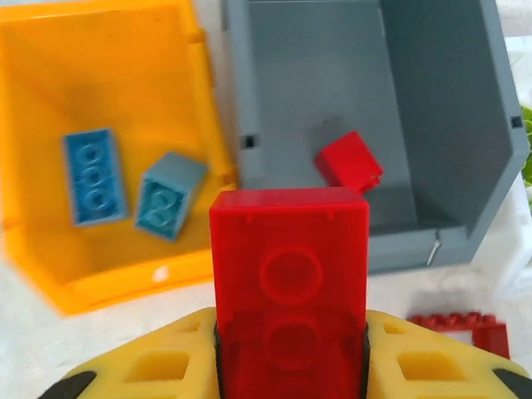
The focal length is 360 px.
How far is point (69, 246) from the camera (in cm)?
23.1
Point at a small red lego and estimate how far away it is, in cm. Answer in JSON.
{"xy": [345, 163], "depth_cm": 26.0}
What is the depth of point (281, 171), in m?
0.28
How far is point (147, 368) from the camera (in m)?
0.07
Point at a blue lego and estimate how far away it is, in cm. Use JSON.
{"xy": [97, 196], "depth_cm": 24.5}
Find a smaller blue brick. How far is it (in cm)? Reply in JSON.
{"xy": [171, 184], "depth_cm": 23.8}
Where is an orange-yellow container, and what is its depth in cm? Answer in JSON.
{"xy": [120, 64], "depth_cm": 25.9}
